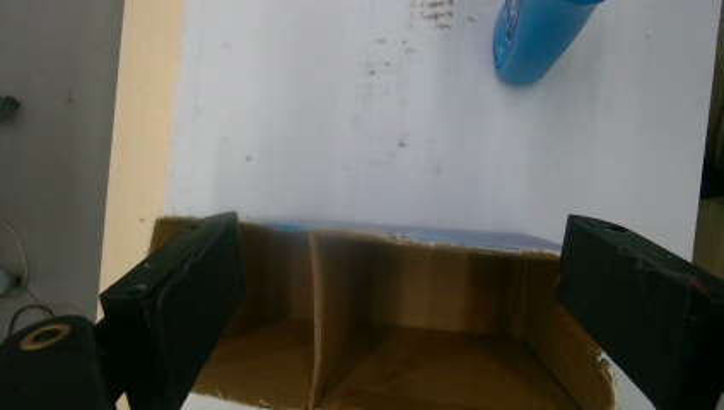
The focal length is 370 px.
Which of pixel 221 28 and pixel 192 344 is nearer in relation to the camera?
pixel 192 344

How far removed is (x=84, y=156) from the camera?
1.170 meters

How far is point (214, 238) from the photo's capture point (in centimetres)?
8.2

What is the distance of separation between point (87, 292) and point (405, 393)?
132.7 cm

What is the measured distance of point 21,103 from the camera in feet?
3.960

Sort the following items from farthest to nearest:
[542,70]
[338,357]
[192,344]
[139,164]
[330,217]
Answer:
[139,164] → [330,217] → [542,70] → [338,357] → [192,344]

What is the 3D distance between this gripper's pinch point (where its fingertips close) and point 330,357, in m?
0.159

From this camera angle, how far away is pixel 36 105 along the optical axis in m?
1.197

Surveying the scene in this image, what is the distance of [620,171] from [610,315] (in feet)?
1.014

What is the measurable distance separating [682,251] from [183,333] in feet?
1.295

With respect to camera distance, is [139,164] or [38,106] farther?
[38,106]

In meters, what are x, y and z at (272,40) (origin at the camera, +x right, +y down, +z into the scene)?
(-0.091, -0.167, 0.374)

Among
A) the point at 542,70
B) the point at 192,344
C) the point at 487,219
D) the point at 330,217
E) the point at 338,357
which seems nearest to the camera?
the point at 192,344

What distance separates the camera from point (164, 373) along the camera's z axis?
0.208ft

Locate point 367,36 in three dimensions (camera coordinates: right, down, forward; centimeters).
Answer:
(0.5, -16.3, 35.8)

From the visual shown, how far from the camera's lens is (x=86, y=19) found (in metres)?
1.164

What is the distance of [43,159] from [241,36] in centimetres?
122.5

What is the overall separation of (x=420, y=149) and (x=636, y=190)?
0.190m

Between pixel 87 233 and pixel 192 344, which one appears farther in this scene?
pixel 87 233

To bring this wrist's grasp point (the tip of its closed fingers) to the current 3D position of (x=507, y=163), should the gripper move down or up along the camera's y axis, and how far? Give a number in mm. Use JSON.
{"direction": "up", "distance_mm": 46}

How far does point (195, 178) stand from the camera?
38.7 centimetres

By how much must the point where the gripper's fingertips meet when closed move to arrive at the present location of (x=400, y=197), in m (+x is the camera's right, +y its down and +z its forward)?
(0.026, -0.015, 0.239)

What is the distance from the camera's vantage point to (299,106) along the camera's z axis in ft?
1.210

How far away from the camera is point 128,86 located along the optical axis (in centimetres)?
42.3

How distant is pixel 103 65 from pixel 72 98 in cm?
14.9

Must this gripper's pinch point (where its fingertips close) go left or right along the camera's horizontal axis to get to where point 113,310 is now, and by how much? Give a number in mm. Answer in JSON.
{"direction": "left", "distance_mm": 50}

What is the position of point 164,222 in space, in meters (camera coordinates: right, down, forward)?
(-0.114, 0.010, 0.213)
